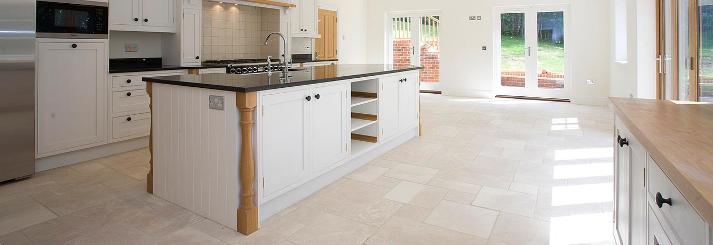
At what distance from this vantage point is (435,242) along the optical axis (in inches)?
88.4

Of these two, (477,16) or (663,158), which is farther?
(477,16)

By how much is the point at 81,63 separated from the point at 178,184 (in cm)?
194

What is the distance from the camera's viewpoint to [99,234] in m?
2.36

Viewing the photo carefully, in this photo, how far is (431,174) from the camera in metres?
3.51

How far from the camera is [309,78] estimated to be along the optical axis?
2.96 meters

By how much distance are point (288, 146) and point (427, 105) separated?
554cm

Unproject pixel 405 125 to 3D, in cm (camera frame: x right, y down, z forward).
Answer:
(53, 3, 457)

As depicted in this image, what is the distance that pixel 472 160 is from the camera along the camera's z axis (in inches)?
156

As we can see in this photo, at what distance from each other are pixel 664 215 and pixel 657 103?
1049 millimetres

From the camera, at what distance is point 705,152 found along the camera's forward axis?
42.6 inches

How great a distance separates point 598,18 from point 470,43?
2.45m

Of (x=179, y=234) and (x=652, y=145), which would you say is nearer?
(x=652, y=145)

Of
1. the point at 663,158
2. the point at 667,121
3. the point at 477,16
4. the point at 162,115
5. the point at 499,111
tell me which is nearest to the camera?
the point at 663,158

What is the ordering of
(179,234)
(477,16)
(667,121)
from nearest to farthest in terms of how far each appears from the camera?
(667,121) < (179,234) < (477,16)

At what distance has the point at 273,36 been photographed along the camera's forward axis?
265 inches

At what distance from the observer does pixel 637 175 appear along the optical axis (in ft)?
4.96

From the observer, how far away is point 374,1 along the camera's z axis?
10.4m

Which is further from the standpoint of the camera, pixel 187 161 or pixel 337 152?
pixel 337 152

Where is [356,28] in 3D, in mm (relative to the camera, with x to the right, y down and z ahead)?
(6, -2268, 10266)

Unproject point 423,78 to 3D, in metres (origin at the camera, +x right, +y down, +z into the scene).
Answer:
(1.62, -1.07, 10.23)

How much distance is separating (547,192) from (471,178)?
0.58 meters

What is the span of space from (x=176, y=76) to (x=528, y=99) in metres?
7.52
